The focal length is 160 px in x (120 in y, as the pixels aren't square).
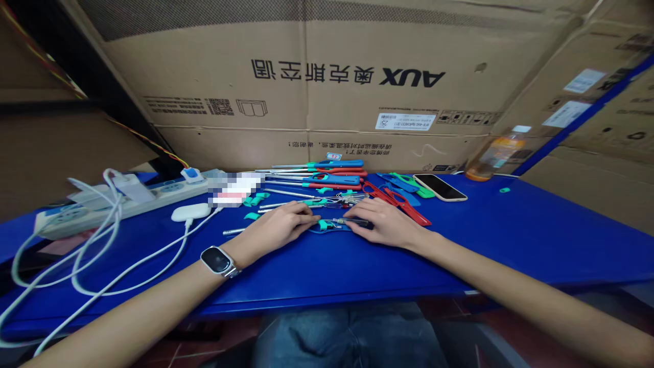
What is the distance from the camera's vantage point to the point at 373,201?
29.6cm

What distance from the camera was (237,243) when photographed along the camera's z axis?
0.734ft

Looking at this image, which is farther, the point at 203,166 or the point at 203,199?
the point at 203,166

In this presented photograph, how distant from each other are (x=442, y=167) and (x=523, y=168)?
0.301 metres

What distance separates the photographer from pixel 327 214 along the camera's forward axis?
13.81 inches

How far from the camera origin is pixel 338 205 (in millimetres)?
370

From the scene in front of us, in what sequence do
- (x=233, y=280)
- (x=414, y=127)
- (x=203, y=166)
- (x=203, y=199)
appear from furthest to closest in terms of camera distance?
(x=203, y=166) > (x=414, y=127) > (x=203, y=199) > (x=233, y=280)

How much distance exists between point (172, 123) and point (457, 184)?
803 millimetres

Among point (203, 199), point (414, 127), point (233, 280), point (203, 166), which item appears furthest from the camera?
point (203, 166)

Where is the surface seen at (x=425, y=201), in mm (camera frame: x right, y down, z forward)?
(233, 59, 409)

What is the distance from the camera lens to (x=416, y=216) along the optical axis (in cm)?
35.5

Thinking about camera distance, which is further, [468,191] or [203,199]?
[468,191]

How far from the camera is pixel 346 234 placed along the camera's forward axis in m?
0.302

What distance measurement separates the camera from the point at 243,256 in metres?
0.215

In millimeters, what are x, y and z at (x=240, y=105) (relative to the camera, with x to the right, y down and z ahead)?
(-199, -225, 356)

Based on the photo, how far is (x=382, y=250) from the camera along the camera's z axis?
272 mm

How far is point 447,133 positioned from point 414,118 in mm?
117

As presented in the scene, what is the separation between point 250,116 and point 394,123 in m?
0.343

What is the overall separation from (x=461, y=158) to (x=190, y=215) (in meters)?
0.741

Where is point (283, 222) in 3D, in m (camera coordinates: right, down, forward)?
(-0.072, 0.076, 0.243)

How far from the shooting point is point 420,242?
9.67 inches

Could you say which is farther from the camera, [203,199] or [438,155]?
[438,155]

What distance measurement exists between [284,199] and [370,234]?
222mm
